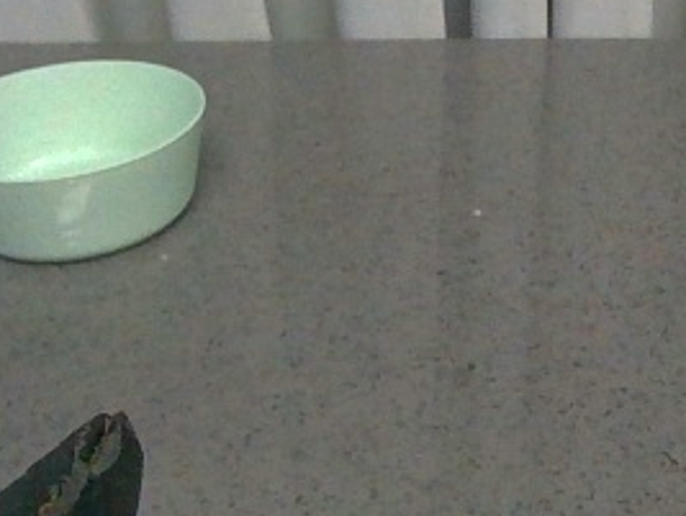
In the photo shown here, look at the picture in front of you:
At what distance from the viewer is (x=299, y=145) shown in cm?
51.0

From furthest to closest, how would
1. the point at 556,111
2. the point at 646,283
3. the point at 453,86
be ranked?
the point at 453,86 > the point at 556,111 > the point at 646,283

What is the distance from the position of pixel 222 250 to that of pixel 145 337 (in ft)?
0.198

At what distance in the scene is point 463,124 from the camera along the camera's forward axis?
521 mm

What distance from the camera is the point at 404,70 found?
0.581 metres

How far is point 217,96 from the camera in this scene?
0.565 meters

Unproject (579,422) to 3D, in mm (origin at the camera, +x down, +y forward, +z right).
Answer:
(53, 326, 76)

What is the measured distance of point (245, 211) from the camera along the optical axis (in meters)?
0.454

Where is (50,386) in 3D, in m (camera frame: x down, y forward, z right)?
(0.043, 0.362, -0.099)

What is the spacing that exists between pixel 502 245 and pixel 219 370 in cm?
13.0

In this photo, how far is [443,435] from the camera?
0.326m

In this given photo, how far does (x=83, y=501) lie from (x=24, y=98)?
0.427m

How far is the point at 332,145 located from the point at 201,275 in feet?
0.408

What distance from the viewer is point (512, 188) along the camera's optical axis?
460 millimetres

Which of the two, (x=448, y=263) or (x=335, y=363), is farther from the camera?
(x=448, y=263)

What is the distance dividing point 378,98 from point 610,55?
14.6 centimetres

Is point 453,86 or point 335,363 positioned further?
point 453,86

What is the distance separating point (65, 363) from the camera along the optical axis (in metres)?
0.372

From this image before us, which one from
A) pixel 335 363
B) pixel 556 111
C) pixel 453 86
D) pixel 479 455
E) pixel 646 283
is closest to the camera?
pixel 479 455

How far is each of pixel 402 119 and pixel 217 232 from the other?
0.443 ft

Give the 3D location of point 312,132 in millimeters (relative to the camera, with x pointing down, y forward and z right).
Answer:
(-64, 521, -15)

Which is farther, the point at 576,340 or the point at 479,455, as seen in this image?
the point at 576,340

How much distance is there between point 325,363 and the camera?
1.186 feet
